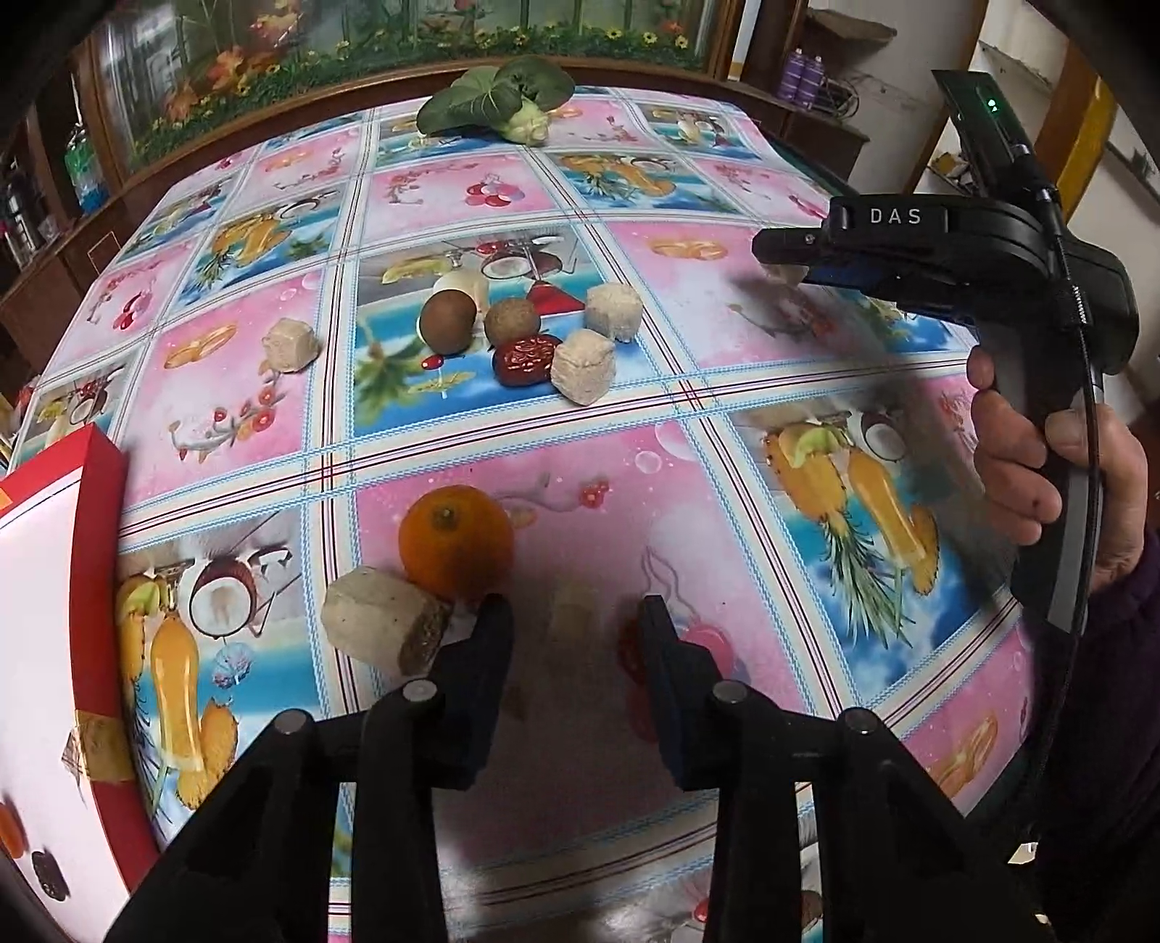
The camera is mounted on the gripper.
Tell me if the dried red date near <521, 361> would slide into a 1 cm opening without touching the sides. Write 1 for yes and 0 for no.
0
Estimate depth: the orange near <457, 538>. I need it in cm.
Close to 11.0 cm.
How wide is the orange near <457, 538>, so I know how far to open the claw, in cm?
Somewhere near 3.1 cm.
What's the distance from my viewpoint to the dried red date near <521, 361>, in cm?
It's 15.7 cm away.
